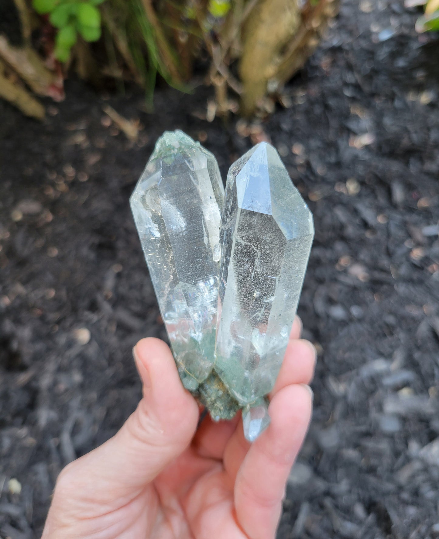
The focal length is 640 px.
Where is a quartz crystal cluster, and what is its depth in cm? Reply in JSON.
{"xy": [223, 269], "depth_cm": 21.3}
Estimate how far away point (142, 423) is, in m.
0.219
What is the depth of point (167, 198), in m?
0.214
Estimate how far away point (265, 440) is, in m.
0.217
